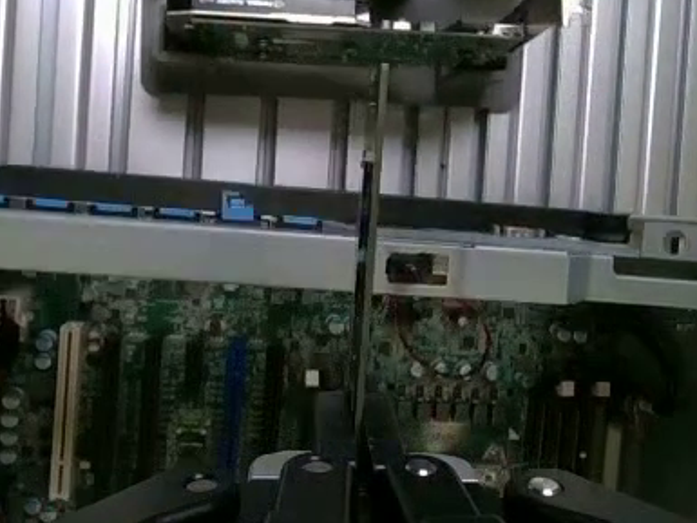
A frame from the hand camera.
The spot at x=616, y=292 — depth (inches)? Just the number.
10.1

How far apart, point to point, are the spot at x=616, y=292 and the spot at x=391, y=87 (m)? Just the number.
0.184

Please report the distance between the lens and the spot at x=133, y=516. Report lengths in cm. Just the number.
9.4

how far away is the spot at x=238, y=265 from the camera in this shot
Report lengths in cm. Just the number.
21.4

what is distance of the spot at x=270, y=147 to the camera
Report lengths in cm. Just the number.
38.0

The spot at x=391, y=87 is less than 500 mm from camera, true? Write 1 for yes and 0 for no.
1

